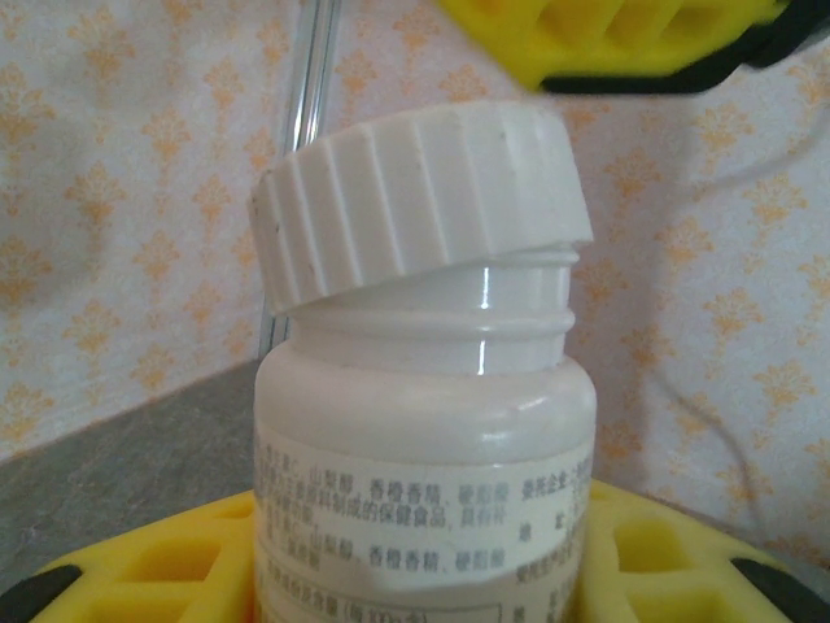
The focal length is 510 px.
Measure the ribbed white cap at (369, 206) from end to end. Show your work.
Actual span ≈ 4.4 cm
Edges: (254, 233), (572, 159)
Apparent span = √((572 − 254)² + (233 − 159)²) = 326 px
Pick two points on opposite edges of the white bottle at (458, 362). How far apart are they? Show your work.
Actual span ≈ 4.3 cm
Edges: (260, 366), (572, 361)
Apparent span = √((572 − 260)² + (366 − 361)²) = 312 px
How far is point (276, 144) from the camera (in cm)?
65.7
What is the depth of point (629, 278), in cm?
58.0
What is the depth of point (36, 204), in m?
0.402
